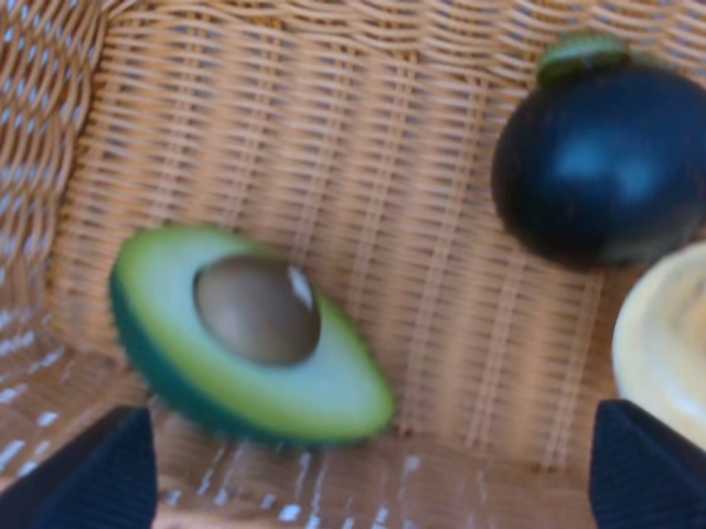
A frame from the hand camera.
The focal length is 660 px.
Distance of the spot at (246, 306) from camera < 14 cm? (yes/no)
no
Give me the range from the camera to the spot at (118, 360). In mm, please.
246 mm
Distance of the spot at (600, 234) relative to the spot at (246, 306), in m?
0.103 m
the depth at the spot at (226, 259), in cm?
19.9 cm
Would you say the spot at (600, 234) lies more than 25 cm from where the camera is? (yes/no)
no
